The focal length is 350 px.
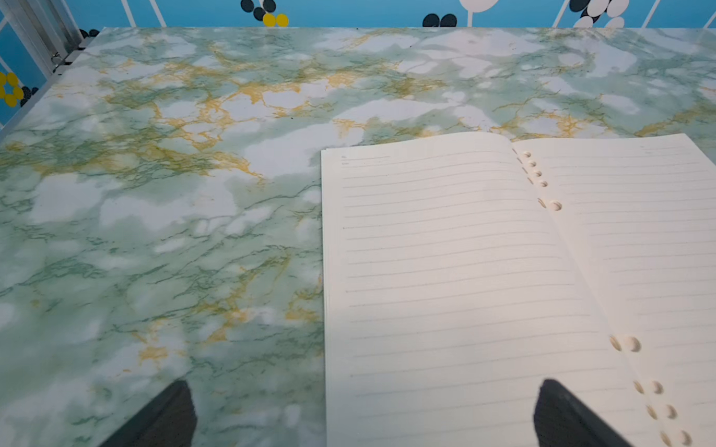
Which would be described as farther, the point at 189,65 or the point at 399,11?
the point at 399,11

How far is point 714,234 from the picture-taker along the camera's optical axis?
0.228 metres

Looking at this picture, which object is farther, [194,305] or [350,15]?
[350,15]

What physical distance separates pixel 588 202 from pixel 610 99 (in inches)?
5.92

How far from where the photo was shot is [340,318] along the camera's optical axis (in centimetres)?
18.7

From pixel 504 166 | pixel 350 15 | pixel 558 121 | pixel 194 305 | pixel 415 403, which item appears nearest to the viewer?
pixel 415 403

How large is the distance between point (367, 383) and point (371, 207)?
0.103 meters

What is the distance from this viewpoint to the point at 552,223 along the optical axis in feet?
0.747

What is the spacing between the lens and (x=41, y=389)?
0.164 meters

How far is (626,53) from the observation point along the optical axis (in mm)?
384

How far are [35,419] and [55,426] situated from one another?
1.0 centimetres

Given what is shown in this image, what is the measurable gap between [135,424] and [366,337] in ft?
0.385

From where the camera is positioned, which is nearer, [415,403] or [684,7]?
[415,403]

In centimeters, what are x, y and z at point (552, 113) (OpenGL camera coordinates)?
(17.3, 9.2, -30.7)

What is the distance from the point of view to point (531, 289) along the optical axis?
0.199 meters

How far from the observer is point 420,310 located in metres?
0.191

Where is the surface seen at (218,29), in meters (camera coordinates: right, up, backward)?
(-0.165, 0.216, -0.401)

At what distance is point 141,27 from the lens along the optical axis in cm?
39.9

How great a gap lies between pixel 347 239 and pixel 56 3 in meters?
0.427

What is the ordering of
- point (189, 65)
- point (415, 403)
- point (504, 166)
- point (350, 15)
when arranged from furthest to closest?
1. point (350, 15)
2. point (189, 65)
3. point (504, 166)
4. point (415, 403)

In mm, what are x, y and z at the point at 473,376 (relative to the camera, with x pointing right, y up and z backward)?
(56, -68, -173)

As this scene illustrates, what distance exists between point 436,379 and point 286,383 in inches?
2.79

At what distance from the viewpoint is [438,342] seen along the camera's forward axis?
18.2 centimetres
